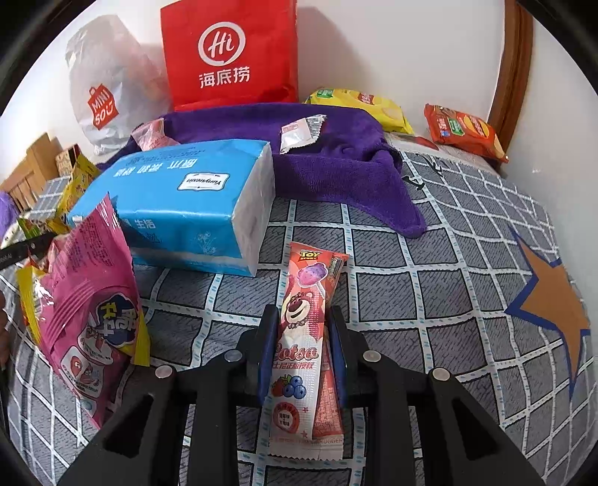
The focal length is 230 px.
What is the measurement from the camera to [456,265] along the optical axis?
0.144 metres

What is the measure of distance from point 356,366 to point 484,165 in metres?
0.452

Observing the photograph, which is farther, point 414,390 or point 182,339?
point 182,339

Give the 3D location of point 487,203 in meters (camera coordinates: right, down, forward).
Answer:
(0.219, -0.060, 0.205)

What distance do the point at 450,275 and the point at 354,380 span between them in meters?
0.117

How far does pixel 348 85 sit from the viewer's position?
37.2 cm

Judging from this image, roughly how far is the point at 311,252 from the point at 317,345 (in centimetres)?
5.4

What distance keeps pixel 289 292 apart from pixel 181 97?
0.426 metres

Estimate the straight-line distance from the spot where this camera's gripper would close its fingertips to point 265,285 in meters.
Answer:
0.032

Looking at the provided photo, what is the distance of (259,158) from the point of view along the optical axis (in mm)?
132

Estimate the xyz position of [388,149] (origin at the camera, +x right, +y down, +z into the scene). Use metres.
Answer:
(0.078, -0.097, 0.187)

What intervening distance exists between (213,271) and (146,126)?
274 mm

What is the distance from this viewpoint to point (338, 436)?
0.231 ft

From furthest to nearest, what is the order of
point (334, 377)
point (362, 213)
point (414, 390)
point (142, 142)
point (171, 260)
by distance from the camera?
point (142, 142)
point (362, 213)
point (171, 260)
point (334, 377)
point (414, 390)

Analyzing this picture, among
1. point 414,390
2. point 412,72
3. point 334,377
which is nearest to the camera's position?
point 414,390

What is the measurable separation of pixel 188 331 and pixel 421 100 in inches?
21.93

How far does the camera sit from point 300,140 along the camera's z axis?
0.773ft

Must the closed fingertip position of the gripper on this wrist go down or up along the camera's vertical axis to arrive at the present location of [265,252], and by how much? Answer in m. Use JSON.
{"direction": "up", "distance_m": 0.038}

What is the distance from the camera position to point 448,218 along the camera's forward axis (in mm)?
177

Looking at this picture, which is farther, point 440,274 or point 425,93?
point 425,93

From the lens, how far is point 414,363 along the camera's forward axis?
0.349 feet

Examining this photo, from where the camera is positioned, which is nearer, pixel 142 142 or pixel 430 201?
pixel 430 201

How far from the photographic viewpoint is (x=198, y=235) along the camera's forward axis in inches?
4.32

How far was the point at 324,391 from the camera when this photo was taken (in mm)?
83

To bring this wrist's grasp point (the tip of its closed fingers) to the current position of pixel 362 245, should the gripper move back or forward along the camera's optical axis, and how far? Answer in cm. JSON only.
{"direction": "forward", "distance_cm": 3.2}

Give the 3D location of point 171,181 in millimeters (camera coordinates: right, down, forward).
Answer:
(-76, -42, 113)

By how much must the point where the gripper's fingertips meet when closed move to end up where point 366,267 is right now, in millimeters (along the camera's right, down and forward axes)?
(40, -28, 19)
